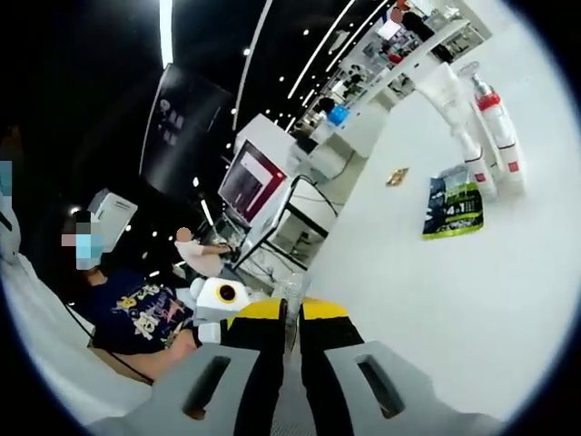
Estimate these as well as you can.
Can you tell how far the spot at pixel (414,163) is from the camera? Reply in plain English. Answer: Approximately 41.6 cm.
Can you tell how far the spot at pixel (272,213) is from the camera? Reply in plain English. Answer: Approximately 60.5 cm.
Can you tell how far the spot at pixel (405,230) is from the camera? Reply in plain English. Answer: Approximately 31.5 cm.
Can you tell how far the spot at pixel (192,345) is from the camera? Reply in plain English. Answer: Approximately 17.5 cm.
Can you tell how far the spot at pixel (259,192) is from the camera? Reply in plain English. Answer: Approximately 77.8 cm.
Can you tell how far the spot at pixel (441,310) is from the camera? Reply in plain English. Answer: Approximately 15.6 cm.
Estimate how far from the lens the spot at pixel (325,84) is. Reply in plain English. Answer: Close to 475.3 cm.
Taking depth into account, what's the distance between the spot at pixel (259,192) and the spot at pixel (441,310)? Reply in plain English. Answer: It comes to 72.8 cm.
